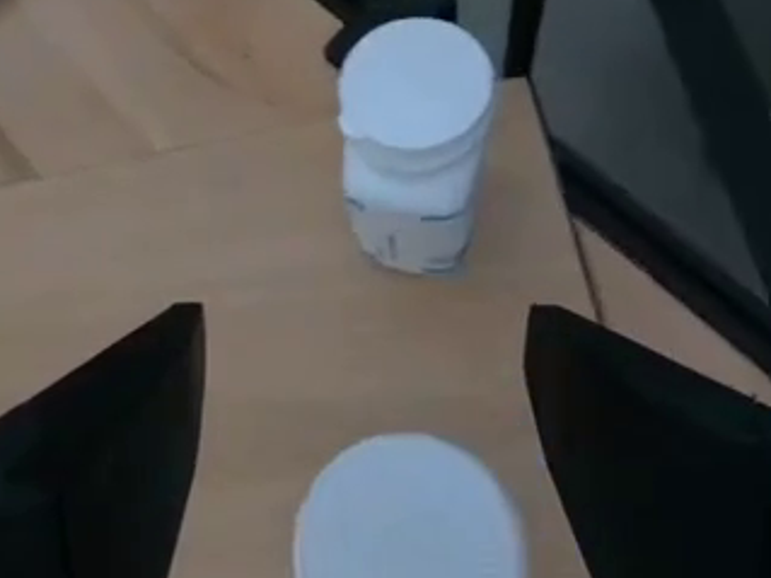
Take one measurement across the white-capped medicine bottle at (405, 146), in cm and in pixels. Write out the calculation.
Physical size ≈ 3.5 cm
Edges: (346, 146), (484, 146)
Size in the image = 484 - 346 = 138 px
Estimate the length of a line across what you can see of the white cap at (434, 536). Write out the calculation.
Physical size ≈ 4.3 cm
Edges: (296, 536), (520, 536)
Size in the image = 520 - 296 = 224 px
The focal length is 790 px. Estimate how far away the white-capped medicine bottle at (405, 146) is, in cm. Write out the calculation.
Depth = focal length × physical size / size in the image = 790 × 3.5 / 138 = 20.0 cm
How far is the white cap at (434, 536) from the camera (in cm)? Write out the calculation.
Depth = focal length × physical size / size in the image = 790 × 4.3 / 224 = 15.2 cm
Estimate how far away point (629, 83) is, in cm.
116.0
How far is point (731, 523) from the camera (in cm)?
6.6
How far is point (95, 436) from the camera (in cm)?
6.7
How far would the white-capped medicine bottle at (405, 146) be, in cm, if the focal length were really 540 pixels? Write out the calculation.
Depth = focal length × physical size / size in the image = 540 × 3.5 / 138 = 13.7 cm
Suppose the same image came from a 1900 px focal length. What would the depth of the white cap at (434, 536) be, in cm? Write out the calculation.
Depth = focal length × physical size / size in the image = 1900 × 4.3 / 224 = 36.5 cm
